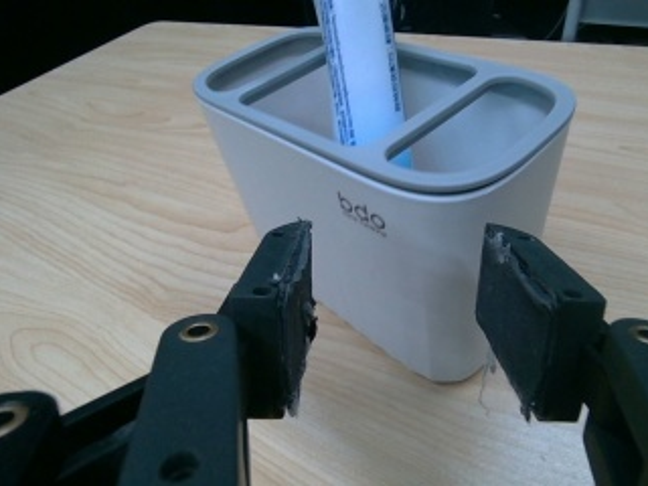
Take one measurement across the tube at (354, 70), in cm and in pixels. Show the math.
True size ≈ 2.4 cm
Edges: (331, 74), (395, 64)
Size in the image = √((395 - 331)² + (74 - 64)²) = 65 px
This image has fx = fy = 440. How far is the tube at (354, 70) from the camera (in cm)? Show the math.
Distance from the camera = focal length × true size / size in the image = 440 × 2.4 / 65 = 16.2 cm
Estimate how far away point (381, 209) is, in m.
0.129
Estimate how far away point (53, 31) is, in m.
0.935
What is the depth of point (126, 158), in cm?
38.1
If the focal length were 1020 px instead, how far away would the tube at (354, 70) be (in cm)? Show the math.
Distance from the camera = focal length × true size / size in the image = 1020 × 2.4 / 65 = 37.7 cm
